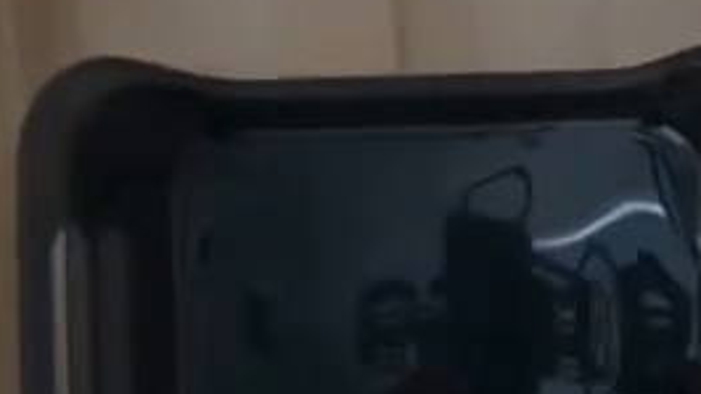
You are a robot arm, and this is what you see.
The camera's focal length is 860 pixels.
> Estimate how far from the lens the dark grey basket at <413, 294> is.
31.2 centimeters
> The spot at pixel <612, 204> — depth?
29.4 centimeters
> i need the depth for the spot at pixel <154, 281>
29.9 centimeters
